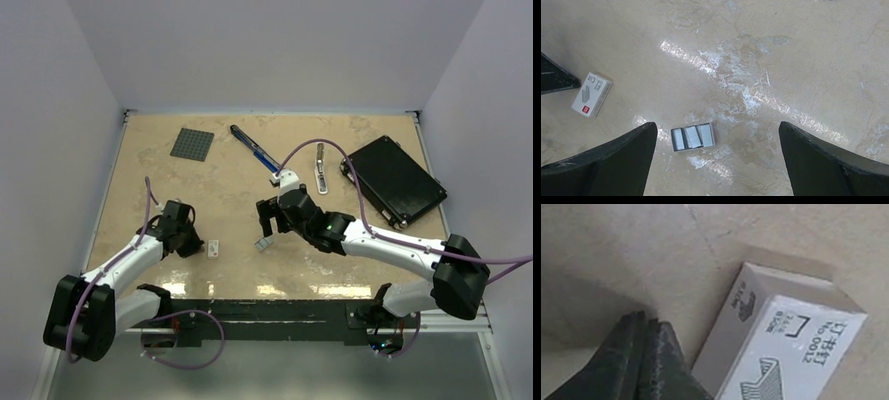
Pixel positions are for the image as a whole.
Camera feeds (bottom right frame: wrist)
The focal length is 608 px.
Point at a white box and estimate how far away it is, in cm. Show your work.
Location: (782, 355)
Edges: (717, 315), (825, 382)
Size in the image = √((825 - 717)² + (382 - 315)²) = 127 px
True size ≈ 3.4 cm
Depth = focal length × true size / size in the image = 608 × 3.4 / 127 = 16.3 cm
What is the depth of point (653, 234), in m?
0.139
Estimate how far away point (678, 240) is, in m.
0.142
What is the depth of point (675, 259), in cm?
14.5
